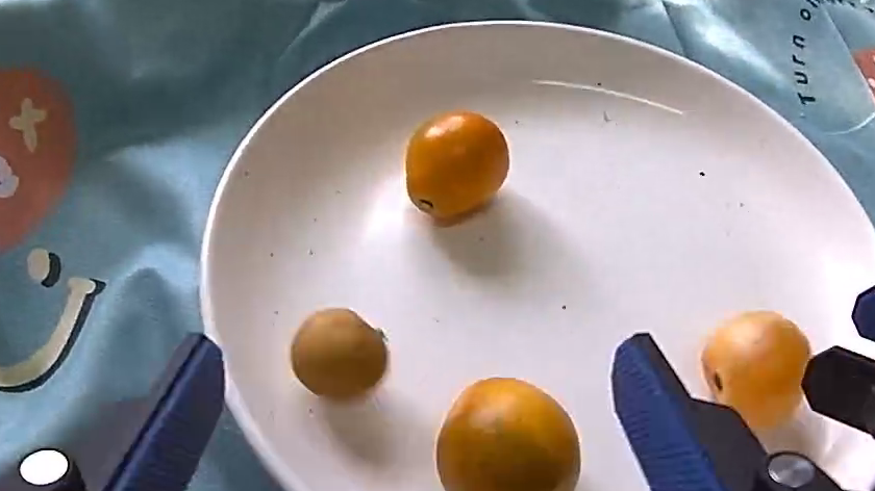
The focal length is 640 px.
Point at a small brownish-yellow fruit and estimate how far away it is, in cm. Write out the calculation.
Pixel: (341, 353)
Edges: (298, 328), (377, 384)
Apparent size = sqrt((377 - 298)**2 + (384 - 328)**2) = 97 px
Real size ~ 2.8 cm
Depth = focal length * real size / apparent size = 640 * 2.8 / 97 = 18.5 cm
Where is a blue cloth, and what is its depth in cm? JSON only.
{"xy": [21, 13], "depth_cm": 22.8}
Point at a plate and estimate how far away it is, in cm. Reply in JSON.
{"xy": [625, 96], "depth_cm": 29.4}
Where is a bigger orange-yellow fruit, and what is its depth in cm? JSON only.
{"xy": [507, 451], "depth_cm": 14.7}
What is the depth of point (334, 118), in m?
0.253
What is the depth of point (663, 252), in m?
0.240
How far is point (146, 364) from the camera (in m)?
0.189
